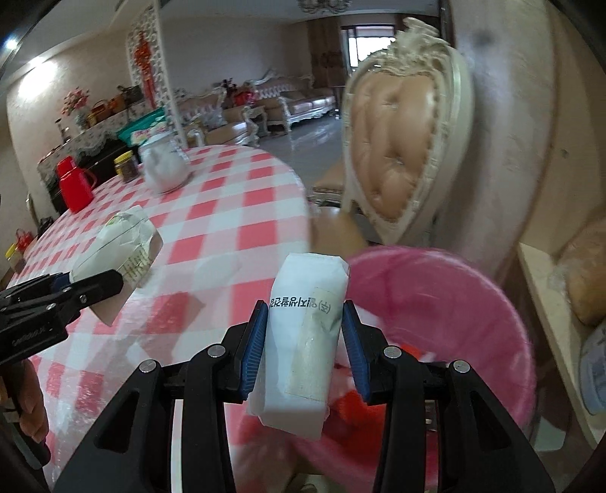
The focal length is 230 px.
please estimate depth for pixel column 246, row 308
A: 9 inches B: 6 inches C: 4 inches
A: 9 inches
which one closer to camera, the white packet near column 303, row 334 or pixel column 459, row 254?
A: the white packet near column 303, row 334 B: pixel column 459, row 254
A: the white packet near column 303, row 334
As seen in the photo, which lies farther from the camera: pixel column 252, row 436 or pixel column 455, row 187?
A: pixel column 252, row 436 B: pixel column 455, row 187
B: pixel column 455, row 187
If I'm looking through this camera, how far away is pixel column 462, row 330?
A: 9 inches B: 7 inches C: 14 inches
A: 9 inches
